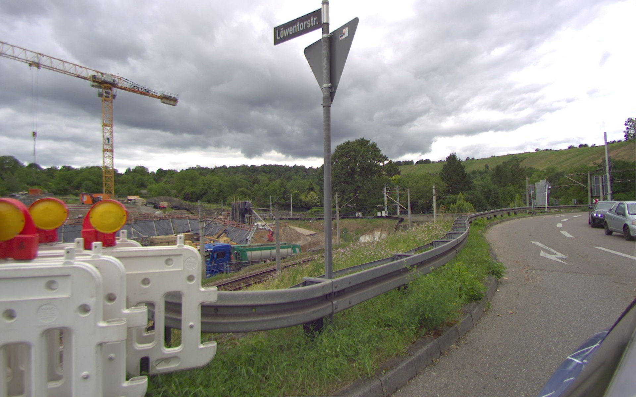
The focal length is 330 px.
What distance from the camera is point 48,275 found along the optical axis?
3561cm

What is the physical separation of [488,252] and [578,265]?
186 cm

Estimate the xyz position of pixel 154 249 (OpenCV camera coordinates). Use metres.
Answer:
(-25.39, 8.47, 52.57)

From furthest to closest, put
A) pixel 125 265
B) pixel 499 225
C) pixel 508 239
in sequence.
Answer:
pixel 125 265 → pixel 499 225 → pixel 508 239

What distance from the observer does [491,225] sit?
1848 cm

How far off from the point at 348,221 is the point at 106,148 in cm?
5070

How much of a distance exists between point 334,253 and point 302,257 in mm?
3381

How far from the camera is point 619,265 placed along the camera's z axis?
24.2 ft

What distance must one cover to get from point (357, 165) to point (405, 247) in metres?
69.2

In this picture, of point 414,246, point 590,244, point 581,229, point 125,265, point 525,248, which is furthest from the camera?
point 125,265

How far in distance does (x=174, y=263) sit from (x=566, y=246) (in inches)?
1520

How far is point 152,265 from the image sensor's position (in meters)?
38.8

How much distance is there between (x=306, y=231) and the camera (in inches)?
2634

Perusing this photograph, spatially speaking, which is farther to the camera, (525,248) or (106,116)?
(106,116)

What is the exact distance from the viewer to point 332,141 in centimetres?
341

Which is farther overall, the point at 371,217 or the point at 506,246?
the point at 371,217

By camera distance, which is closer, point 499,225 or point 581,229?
point 581,229

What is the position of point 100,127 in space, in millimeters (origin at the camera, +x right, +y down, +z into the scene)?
(-43041, -13164, 66497)

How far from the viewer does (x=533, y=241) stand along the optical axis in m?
11.7

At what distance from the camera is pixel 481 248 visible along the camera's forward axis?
8.00 m

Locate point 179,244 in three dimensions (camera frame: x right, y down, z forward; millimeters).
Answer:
(-22984, 8281, 56081)

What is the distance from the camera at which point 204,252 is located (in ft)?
85.7

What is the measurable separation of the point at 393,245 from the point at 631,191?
91648 mm
